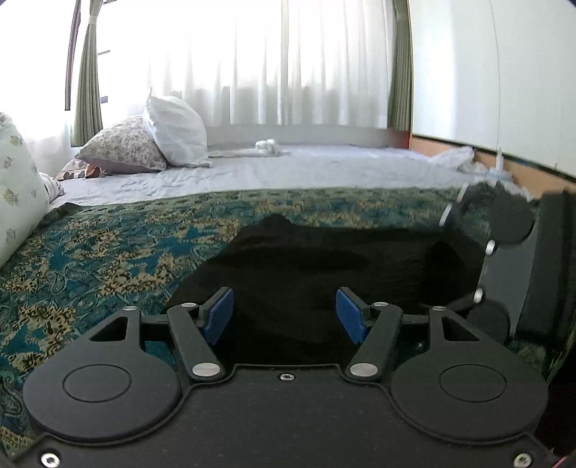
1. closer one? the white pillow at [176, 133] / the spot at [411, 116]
The white pillow at [176, 133] is nearer.
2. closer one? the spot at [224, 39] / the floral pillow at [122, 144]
The floral pillow at [122, 144] is nearer.
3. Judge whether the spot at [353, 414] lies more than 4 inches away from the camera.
no
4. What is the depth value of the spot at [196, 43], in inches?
It's 54.2 inches away.
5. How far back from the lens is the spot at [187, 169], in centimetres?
I'd say 101.6 centimetres.
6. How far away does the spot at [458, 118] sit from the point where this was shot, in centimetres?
124.7 centimetres or so.
